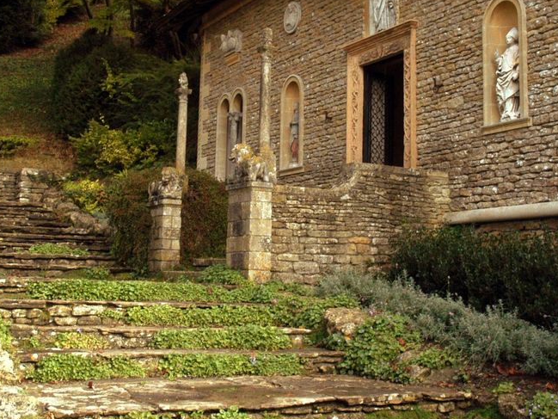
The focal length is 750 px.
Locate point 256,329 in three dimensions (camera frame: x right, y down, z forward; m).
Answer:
(-0.24, 1.27, 8.03)

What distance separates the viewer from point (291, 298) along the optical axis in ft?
30.5

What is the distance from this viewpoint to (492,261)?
9496mm

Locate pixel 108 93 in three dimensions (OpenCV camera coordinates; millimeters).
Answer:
(-5094, -3476, 22296)

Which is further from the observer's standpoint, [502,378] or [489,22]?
[489,22]

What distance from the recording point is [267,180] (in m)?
10.4

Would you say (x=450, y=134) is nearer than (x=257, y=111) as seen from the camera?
Yes

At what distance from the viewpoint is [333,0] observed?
15029 mm

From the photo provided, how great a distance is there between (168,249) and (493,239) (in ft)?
16.5

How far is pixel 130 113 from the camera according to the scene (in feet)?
71.2

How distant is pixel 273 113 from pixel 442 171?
5594mm

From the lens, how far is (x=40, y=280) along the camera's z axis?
27.8 ft

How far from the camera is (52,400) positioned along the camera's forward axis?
211 inches

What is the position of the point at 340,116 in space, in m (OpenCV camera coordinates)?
(1.20, -1.81, 14.63)

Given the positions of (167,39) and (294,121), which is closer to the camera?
(294,121)

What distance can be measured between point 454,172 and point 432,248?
6.05 ft

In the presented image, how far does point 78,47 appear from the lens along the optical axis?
2394 cm

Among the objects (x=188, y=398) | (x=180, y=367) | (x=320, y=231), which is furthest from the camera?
(x=320, y=231)

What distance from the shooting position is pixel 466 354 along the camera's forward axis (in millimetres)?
7753

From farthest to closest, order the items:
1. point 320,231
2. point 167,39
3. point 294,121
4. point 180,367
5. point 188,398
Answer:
point 167,39
point 294,121
point 320,231
point 180,367
point 188,398

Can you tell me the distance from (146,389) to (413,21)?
8963 mm

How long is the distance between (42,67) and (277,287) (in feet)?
69.2

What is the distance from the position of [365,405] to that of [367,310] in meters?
2.65
